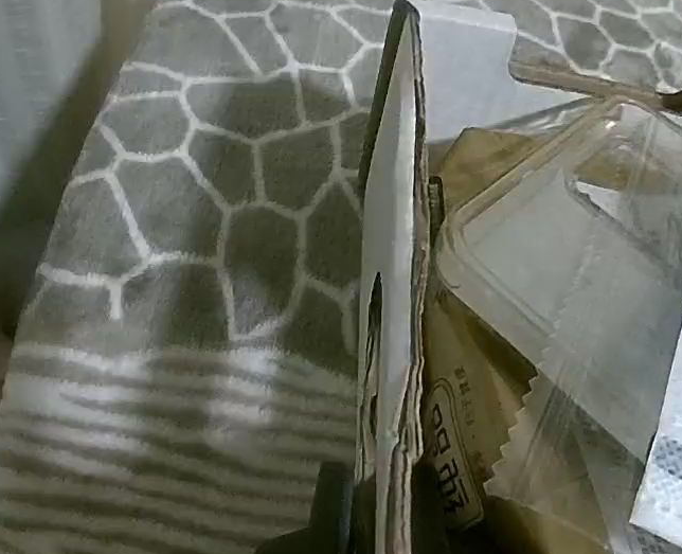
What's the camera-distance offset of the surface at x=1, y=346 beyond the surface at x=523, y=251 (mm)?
327 mm

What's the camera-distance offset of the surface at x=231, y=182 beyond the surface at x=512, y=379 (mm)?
79 mm

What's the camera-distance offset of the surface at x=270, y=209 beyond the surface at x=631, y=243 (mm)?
63 mm

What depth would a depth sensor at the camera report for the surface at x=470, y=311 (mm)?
107 mm

